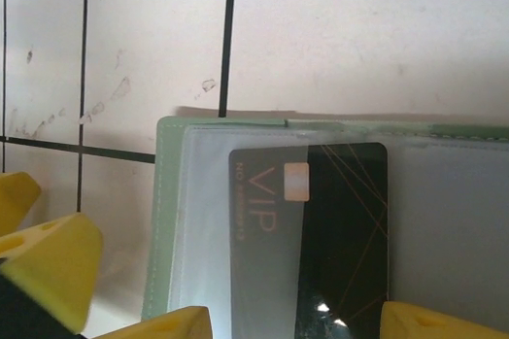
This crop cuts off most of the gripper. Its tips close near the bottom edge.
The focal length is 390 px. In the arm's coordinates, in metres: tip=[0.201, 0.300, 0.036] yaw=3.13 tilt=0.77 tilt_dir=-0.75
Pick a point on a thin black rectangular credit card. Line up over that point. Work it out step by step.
Thin black rectangular credit card: at (309, 204)
Where the gripper would land: (330, 307)
Gap right in the image ≈ -0.006 m
Gap up in the image ≈ 0.029 m
Image right, in the arm's axes = (cos(yaw), sin(yaw)) = (cos(3.13), sin(3.13)) = (-1.000, 0.012)
Image up, in the arm's axes = (-sin(yaw), cos(yaw)) = (-0.012, -1.000)
Move = gap right × image right + gap up × image up = -0.006 × (-1.000, 0.012) + 0.029 × (-0.012, -1.000) = (0.006, -0.029) m
Target = tip + move = (0.201, 0.300) + (0.006, -0.029) = (0.207, 0.271) m
Distance to move = √(0.006² + (-0.029)²) = 0.030 m
Lined up to begin with (within 0.02 m)? 0.030 ≥ 0.02, so no
